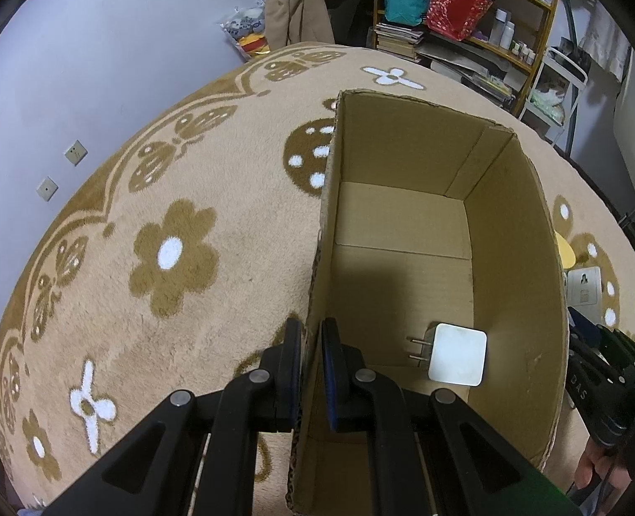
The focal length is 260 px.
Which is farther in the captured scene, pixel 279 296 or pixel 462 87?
pixel 462 87

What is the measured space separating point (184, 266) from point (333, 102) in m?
0.28

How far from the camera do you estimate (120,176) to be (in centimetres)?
29.7

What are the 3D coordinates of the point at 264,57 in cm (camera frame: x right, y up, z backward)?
(-11.5, 45.0, -43.7)

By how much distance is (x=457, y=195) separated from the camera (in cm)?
23.3

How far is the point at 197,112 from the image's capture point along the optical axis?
1.123 feet

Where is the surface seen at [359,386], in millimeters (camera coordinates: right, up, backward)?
(13, -40, -73)

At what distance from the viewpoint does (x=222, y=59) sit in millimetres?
900

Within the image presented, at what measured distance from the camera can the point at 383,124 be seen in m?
0.17

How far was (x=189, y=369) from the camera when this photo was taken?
18.6 cm

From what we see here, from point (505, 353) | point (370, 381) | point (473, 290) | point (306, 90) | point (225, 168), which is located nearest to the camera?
point (370, 381)

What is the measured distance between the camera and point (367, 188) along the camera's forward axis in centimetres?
24.4

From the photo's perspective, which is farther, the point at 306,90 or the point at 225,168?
the point at 306,90

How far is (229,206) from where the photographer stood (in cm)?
24.8

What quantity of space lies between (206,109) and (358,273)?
35.8 centimetres

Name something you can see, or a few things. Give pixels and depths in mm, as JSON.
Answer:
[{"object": "white plug adapter", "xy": [456, 360], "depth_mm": 161}, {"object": "tan carpet", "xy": [215, 195], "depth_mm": 255}, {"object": "open cardboard box", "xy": [519, 254], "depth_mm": 143}]

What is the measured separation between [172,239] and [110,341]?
13.2 cm

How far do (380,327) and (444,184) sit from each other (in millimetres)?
149
